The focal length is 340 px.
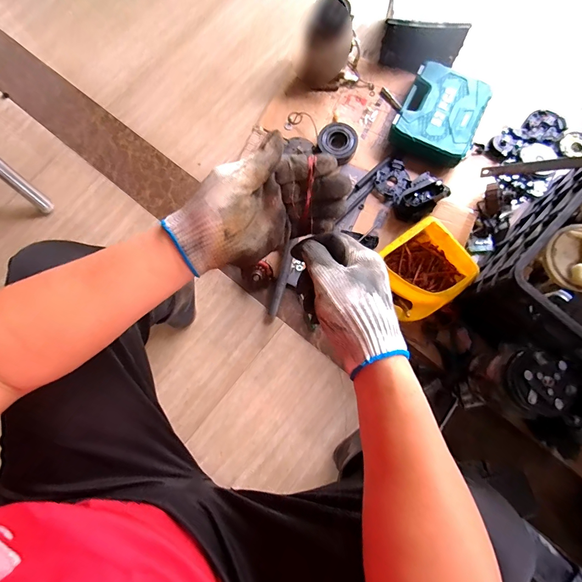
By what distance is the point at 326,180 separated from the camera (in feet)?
1.09

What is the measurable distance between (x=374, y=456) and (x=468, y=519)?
75mm

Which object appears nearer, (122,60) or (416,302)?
(416,302)

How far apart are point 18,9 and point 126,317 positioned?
1.48 meters

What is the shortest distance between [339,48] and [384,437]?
3.265 ft

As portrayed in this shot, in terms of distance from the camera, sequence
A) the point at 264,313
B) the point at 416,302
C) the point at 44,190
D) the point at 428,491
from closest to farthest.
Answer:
the point at 428,491
the point at 416,302
the point at 264,313
the point at 44,190

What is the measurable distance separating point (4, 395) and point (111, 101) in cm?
101.9

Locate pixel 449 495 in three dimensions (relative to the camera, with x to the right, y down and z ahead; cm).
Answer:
(11.5, 14.9, 24.6)

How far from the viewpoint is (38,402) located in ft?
1.30

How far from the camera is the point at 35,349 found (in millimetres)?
292

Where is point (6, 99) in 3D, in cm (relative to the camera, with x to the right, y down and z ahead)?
(-86.9, -58.7, 103.5)

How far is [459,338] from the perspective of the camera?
0.82 m

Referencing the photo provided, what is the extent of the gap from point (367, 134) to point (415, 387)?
0.85m

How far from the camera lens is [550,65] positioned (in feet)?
3.25

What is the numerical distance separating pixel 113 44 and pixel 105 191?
534 mm

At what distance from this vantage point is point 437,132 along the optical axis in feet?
2.82

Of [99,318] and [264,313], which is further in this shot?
[264,313]

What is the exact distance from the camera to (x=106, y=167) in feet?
3.14

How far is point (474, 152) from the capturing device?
908mm

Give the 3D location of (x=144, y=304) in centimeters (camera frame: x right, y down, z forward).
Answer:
(-14.3, 1.3, 33.1)

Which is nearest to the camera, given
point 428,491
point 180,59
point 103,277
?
point 428,491

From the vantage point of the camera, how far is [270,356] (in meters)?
0.83

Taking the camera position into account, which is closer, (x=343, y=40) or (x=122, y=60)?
(x=343, y=40)
